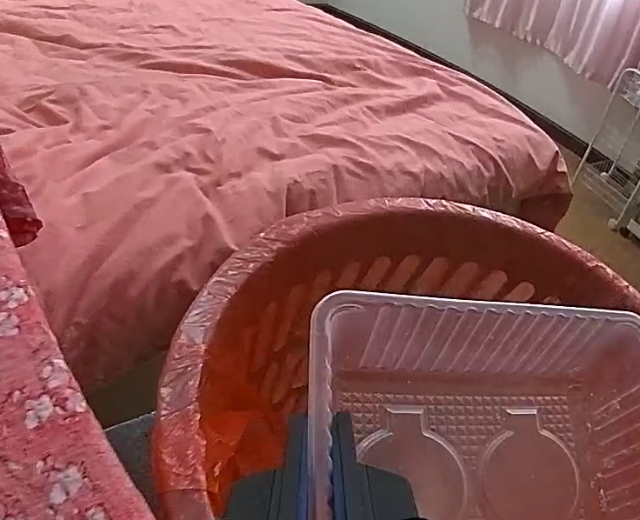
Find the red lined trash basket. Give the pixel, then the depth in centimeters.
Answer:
(220, 323), 21.3 centimeters

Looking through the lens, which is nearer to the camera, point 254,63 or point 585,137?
point 254,63

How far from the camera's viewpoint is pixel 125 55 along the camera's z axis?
3.427 ft

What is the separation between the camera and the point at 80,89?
2.872 ft

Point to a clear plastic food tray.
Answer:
(508, 427)

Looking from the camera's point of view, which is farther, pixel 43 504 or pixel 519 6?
pixel 519 6

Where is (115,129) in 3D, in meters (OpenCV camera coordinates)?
(-0.319, -0.208, 0.781)

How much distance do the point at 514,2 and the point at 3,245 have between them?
244.0 centimetres

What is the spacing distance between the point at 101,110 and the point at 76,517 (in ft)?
2.694

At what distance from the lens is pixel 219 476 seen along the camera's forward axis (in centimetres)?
17.1

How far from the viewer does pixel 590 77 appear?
1912mm

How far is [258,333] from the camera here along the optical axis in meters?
0.260

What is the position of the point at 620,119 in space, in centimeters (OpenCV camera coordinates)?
(123.2, -59.9, 191.5)

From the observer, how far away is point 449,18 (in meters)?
2.434

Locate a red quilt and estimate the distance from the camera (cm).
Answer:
(195,104), 86.8 cm

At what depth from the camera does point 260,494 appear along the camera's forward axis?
90 mm

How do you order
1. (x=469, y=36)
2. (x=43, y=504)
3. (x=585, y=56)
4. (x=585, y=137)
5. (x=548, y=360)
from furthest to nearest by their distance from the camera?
(x=469, y=36), (x=585, y=137), (x=585, y=56), (x=548, y=360), (x=43, y=504)

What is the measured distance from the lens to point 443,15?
2451mm

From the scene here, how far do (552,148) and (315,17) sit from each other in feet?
2.457

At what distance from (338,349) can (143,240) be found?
491mm
